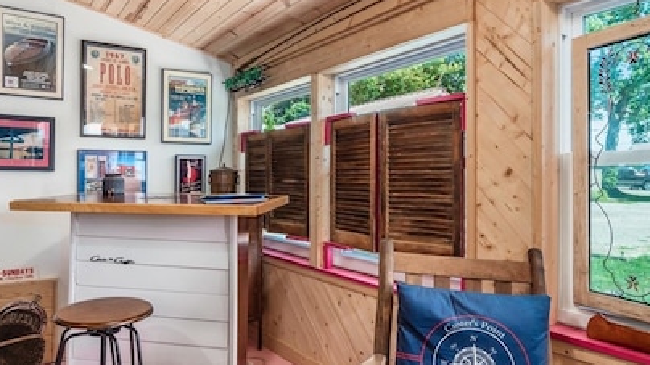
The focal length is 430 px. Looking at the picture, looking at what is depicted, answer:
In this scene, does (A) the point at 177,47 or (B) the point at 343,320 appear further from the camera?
(A) the point at 177,47

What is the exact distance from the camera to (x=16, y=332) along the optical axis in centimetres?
243

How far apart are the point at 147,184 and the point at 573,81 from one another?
2868 millimetres

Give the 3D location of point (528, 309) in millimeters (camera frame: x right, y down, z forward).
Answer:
(652, 414, 1451)

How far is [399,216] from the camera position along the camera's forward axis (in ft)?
7.63

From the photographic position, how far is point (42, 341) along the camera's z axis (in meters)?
2.47

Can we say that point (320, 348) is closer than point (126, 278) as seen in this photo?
No

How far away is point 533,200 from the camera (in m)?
1.79

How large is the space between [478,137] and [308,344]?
176 centimetres

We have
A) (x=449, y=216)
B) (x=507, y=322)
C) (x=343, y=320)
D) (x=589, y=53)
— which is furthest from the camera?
(x=343, y=320)

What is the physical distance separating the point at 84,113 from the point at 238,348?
6.73 feet

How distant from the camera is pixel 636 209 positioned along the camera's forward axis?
1629 millimetres

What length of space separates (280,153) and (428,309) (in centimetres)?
200

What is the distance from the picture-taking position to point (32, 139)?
2.82m

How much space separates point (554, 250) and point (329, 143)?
4.75 feet

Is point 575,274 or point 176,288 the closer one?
point 575,274

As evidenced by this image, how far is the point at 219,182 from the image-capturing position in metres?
2.82

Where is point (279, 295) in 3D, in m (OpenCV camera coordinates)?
(-0.36, 0.85, 3.19)

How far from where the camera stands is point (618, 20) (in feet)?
5.58

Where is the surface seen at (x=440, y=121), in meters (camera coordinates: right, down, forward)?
(0.55, -0.30, 2.15)

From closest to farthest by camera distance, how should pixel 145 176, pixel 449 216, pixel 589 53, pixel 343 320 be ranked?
pixel 589 53, pixel 449 216, pixel 343 320, pixel 145 176

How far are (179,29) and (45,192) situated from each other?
60.1 inches

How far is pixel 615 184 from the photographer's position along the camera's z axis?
5.49ft
